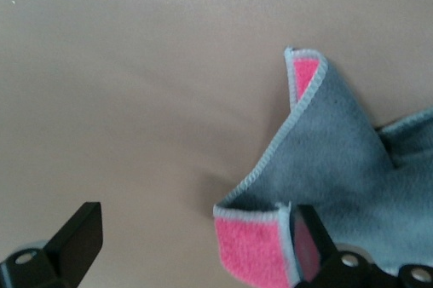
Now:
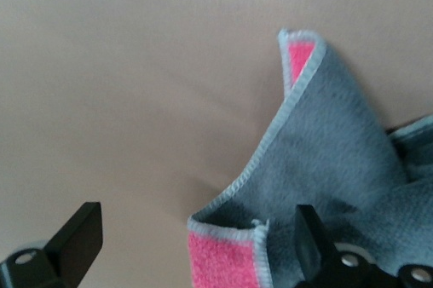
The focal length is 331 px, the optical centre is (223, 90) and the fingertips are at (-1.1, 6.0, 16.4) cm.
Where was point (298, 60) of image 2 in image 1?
[302, 73]
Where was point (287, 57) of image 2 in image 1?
[292, 70]
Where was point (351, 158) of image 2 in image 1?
[350, 153]
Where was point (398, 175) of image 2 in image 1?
[387, 164]
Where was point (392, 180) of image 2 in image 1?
[382, 168]
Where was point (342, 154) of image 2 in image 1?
[342, 149]
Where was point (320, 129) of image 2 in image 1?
[324, 130]
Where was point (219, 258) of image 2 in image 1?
[248, 237]
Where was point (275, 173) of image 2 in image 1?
[284, 167]
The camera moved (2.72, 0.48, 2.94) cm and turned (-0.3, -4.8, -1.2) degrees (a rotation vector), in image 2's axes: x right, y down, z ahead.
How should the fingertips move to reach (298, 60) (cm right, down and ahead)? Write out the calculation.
Same point in image 1: (302, 73)
Lens distortion: small
Without the rotation = (302, 73) rotated by (0.3, 4.8, 1.2) degrees = (332, 73)
Shift in x = 332 - 298 = 34 px
Pixels from centre = 332 - 223 = 109 px
Depth = (focal length * move right - pixels from centre * move ahead) / shift = (331 * 2.72 - 109 * 2.94) / 34 = (900.32 - 320.46) / 34 = 579.86 / 34 = 17.1 cm
Right of the camera = (x - centre x) * depth / focal length = (298 - 223) * 17.1 / 331 = 3.9 cm
Down from the camera = (y - centre y) * depth / focal length = (60 - 90) * 17.1 / 331 = -1.5 cm
From the fingertips = (right, down, depth) - fingertips = (3.9, -1.5, 17.1) - (-1.1, 6.0, 16.4) = (5.0, -7.5, 0.7) cm
Between the fingers? no
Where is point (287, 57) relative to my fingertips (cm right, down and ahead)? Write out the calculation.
Same point in image 1: (292, 70)
Lens distortion: small
Without the rotation = (292, 70) rotated by (0.3, 4.8, 1.2) degrees = (322, 70)
Shift in x = 322 - 287 = 35 px
Pixels from centre = 322 - 223 = 99 px
Depth = (focal length * move right - pixels from centre * move ahead) / shift = (331 * 2.72 - 99 * 2.94) / 35 = (900.32 - 291.06) / 35 = 609.26 / 35 = 17.4 cm
Right of the camera = (x - centre x) * depth / focal length = (287 - 223) * 17.4 / 331 = 3.4 cm
Down from the camera = (y - centre y) * depth / focal length = (57 - 90) * 17.4 / 331 = -1.7 cm
From the fingertips = (right, down, depth) - fingertips = (3.4, -1.7, 17.4) - (-1.1, 6.0, 16.4) = (4.5, -7.7, 1.0) cm
Between the fingers? no
